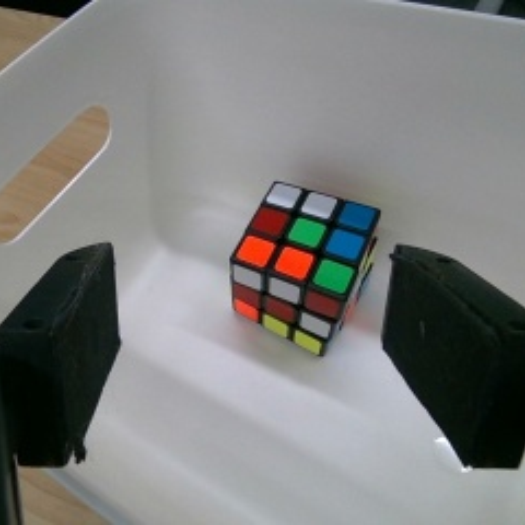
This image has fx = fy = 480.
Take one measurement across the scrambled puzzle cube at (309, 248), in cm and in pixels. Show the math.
Actual span ≈ 7.6 cm
Endpoints: (267, 328), (336, 199)
Span in pixels = √((336 - 267)² + (328 - 199)²) = 146 px
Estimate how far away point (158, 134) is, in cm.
26.4
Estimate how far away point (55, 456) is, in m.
0.074
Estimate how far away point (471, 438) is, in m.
0.074
